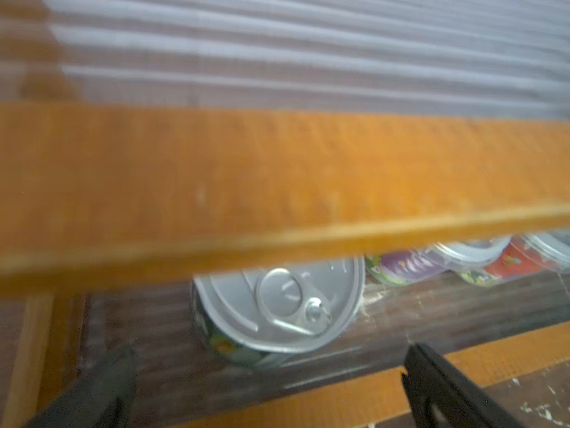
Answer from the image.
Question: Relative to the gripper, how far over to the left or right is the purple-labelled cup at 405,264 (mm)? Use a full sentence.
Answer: The TCP must translate sideways to align with the purple-labelled cup at 405,264, by 80 mm right.

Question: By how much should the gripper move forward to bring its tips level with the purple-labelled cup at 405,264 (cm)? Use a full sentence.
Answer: For the fingertips to be even with the purple-labelled cup at 405,264, the arm must advance 6.8 cm.

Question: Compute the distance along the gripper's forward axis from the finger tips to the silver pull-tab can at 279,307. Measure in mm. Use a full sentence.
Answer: Ignoring sideways offset, the silver pull-tab can at 279,307 is ahead of the fingertips along the approach axis by 17 mm.

